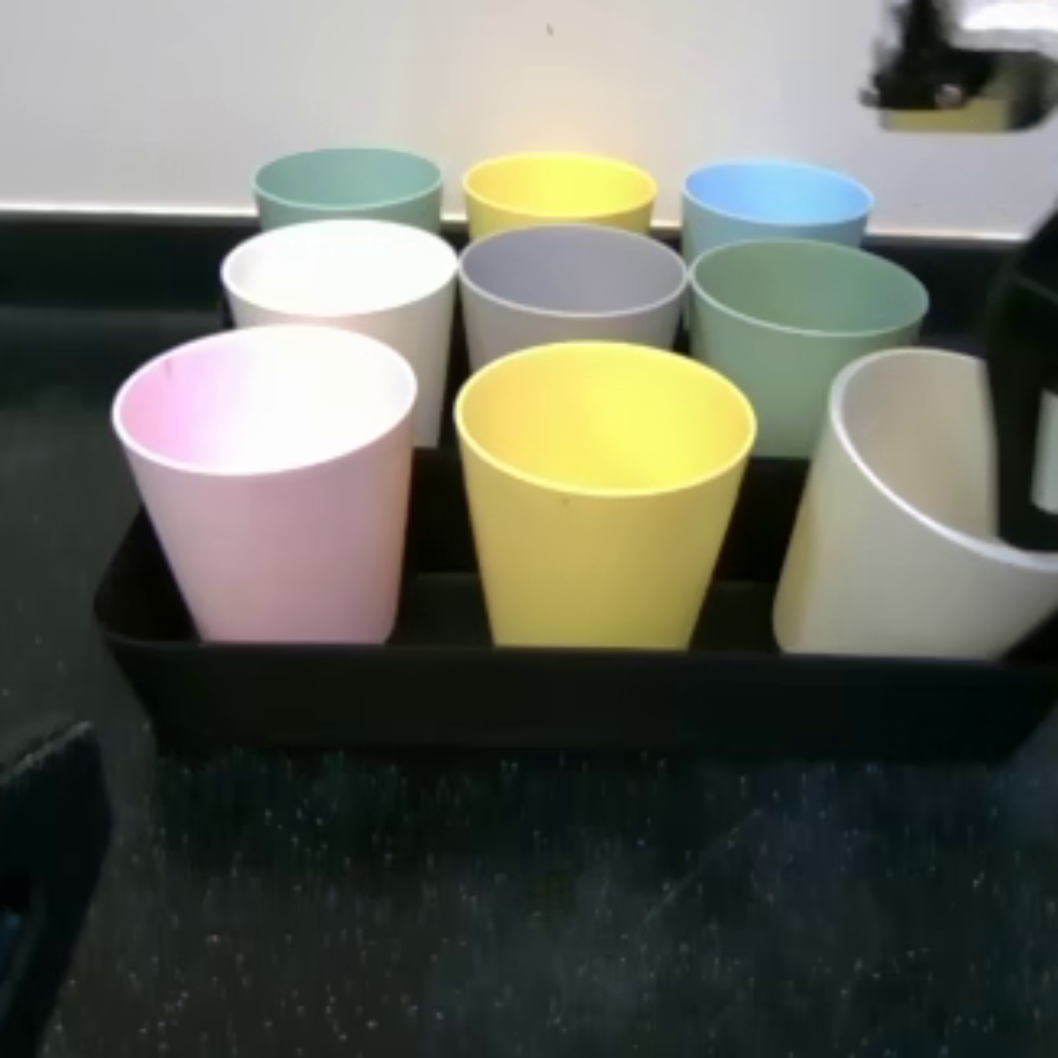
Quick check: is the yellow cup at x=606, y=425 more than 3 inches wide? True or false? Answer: False
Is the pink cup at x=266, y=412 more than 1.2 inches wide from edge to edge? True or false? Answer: True
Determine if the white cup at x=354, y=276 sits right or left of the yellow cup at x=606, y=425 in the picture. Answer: Left
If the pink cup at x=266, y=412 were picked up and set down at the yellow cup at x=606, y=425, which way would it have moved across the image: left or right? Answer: Right
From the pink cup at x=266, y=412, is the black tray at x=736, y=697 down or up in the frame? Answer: Down
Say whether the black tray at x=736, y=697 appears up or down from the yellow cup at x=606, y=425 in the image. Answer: Down
